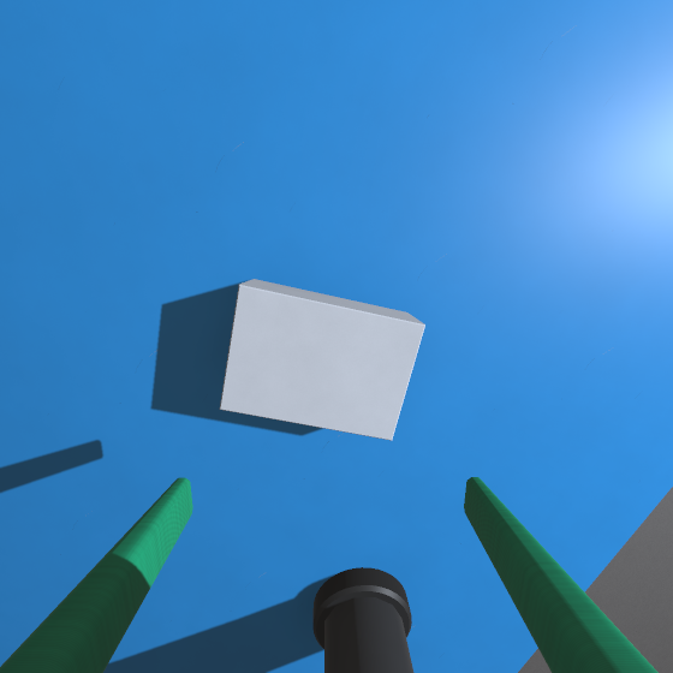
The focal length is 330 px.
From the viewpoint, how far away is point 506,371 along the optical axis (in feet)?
0.88

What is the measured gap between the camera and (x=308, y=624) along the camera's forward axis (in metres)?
0.32

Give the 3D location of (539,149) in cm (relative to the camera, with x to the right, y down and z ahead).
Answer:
(13.9, -12.8, 23.0)

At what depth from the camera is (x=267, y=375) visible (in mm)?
211

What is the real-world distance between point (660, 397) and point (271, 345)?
0.32 meters

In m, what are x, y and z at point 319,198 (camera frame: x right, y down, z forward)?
(-0.012, -0.095, 0.231)

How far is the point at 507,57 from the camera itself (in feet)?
0.71

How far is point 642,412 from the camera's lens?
282mm

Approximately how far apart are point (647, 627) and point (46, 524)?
2.46 m

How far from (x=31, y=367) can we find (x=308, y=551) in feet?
0.89

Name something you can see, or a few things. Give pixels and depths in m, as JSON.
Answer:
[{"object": "box", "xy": [319, 359], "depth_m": 0.210}]

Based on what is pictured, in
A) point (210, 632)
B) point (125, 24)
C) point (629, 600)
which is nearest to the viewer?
point (125, 24)

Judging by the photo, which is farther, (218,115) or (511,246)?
(511,246)

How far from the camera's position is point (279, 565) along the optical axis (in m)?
0.30

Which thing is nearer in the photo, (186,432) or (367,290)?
(367,290)

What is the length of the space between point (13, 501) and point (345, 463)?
27.7 cm

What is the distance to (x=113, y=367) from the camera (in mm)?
254

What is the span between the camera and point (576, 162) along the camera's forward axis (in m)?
0.23
